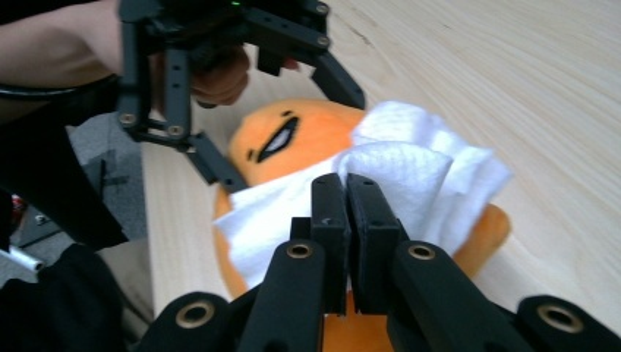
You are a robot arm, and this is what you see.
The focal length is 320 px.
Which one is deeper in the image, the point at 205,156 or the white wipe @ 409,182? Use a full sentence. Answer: Out of the white wipe @ 409,182 and the point at 205,156, the one further from the camera is the point at 205,156.
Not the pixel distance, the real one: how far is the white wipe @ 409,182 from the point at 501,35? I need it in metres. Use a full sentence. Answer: The real-world distance between the white wipe @ 409,182 and the point at 501,35 is approximately 0.30 m.
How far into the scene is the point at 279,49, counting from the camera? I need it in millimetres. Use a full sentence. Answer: Measured from the camera, the point at 279,49 is 187 mm away.
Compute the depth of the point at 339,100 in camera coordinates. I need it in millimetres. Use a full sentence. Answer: The range from the camera to the point at 339,100 is 191 mm.
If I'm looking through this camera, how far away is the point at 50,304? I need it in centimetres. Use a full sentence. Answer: In this image, the depth of the point at 50,304 is roughly 27 cm.
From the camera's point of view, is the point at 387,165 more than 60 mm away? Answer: yes
